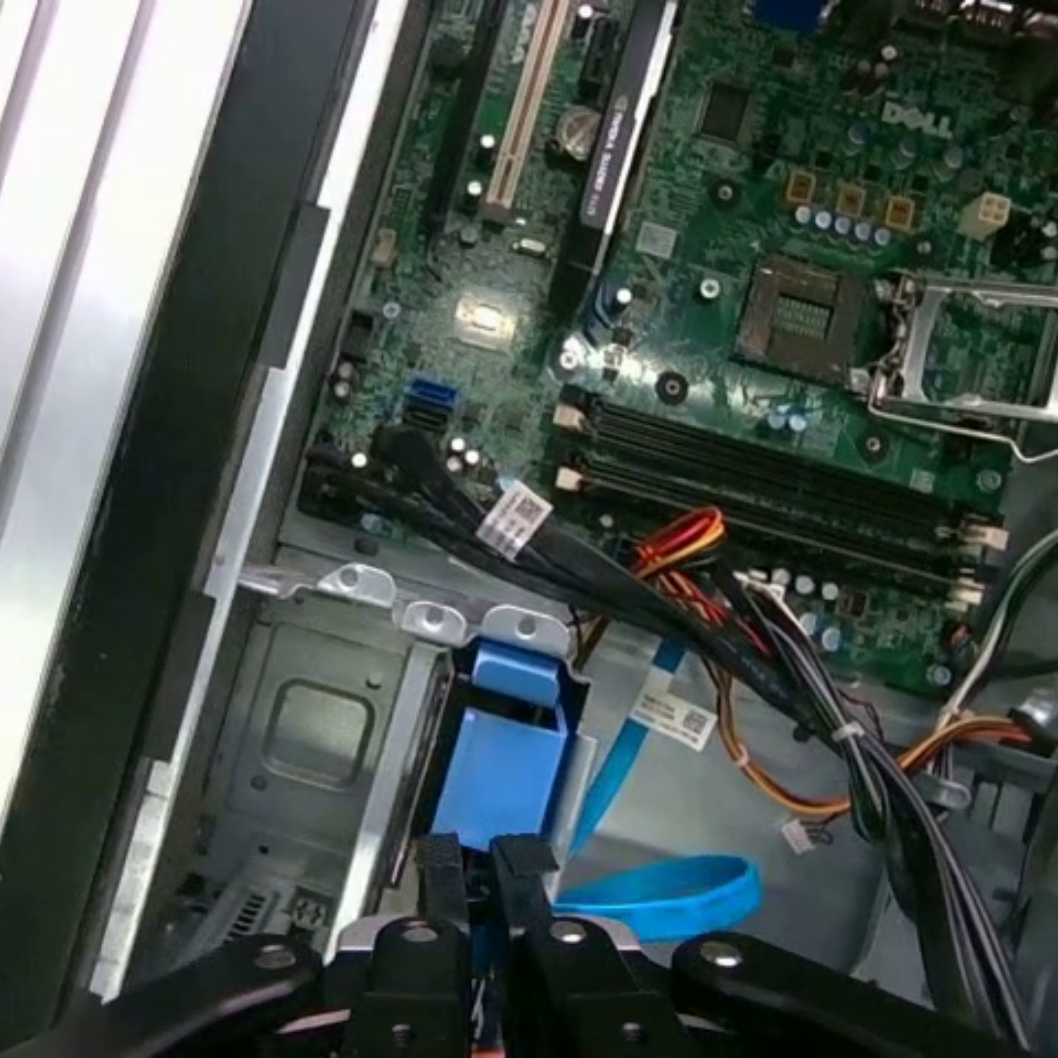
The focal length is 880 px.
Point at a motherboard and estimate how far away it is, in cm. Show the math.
Position in the image: (664, 225)
Edge pixels: (391, 176), (1050, 378)
Span in the image = sqrt((1050 - 391)^2 + (378 - 176)^2) = 689 px
True span ≈ 24.4 cm
Distance from the camera = focal length * true span / span in the image = 880 * 24.4 / 689 = 31.2 cm
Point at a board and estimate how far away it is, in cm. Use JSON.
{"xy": [763, 104], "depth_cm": 32.0}
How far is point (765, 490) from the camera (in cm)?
30.5
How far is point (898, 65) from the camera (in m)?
0.320
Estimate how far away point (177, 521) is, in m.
0.158
